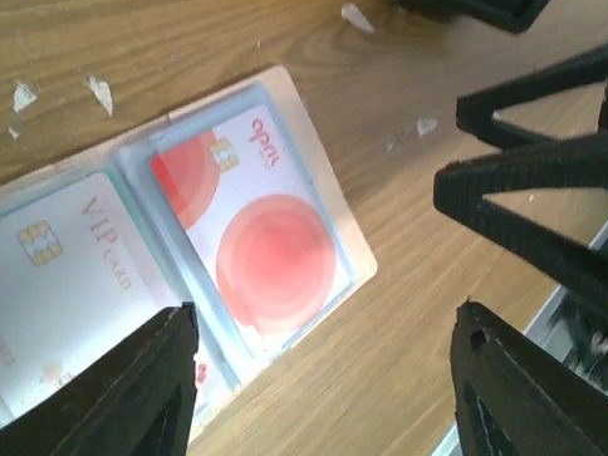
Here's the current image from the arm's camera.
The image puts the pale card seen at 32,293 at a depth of 0.140 metres.
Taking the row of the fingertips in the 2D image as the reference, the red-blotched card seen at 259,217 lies above it.
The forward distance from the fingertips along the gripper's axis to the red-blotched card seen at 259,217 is 0.092 metres.
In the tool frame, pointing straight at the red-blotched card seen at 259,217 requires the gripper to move down.
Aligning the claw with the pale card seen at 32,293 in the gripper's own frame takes 0.083 metres left and 0.023 metres down.
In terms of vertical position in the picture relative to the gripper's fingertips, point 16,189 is further up.
